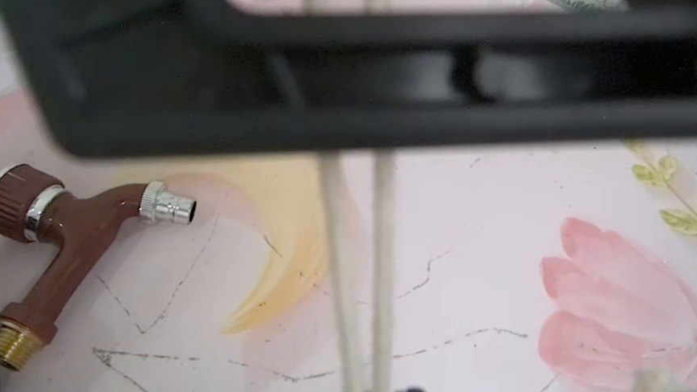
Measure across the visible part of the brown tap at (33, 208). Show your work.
Real span ~ 7.3 cm
Edges: (1, 171), (89, 272)
Span in pixels = sqrt((89 - 1)**2 + (272 - 171)**2) = 134 px
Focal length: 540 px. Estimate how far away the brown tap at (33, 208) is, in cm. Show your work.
Distance from the camera = focal length * real span / span in pixels = 540 * 7.3 / 134 = 29.4 cm
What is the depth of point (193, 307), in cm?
30.5
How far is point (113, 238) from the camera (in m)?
0.31
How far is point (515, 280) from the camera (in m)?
0.34
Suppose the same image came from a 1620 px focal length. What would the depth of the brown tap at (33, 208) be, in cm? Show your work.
Distance from the camera = focal length * real span / span in pixels = 1620 * 7.3 / 134 = 88.3 cm
